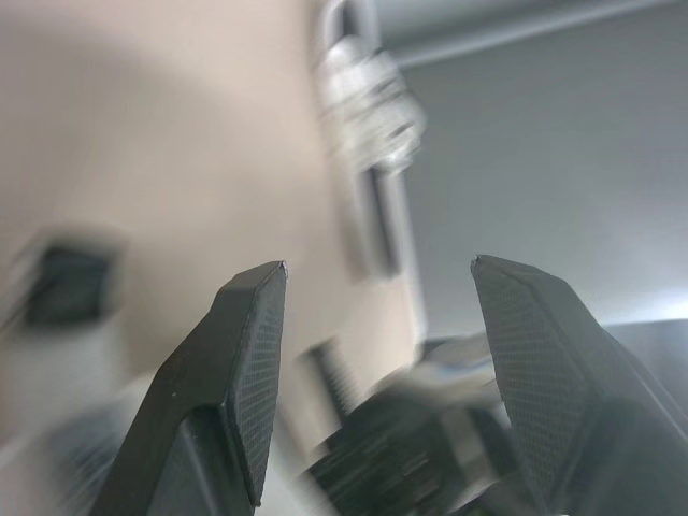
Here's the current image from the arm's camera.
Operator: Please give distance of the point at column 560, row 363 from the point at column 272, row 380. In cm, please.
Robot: roughly 5.2 cm
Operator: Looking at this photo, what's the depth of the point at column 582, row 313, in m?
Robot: roughly 0.071 m
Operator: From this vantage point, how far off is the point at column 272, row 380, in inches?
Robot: roughly 3.3 in
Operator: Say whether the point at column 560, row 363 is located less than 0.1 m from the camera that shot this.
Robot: yep
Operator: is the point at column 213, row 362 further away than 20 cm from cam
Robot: nope
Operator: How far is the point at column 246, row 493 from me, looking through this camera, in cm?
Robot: roughly 6.9 cm
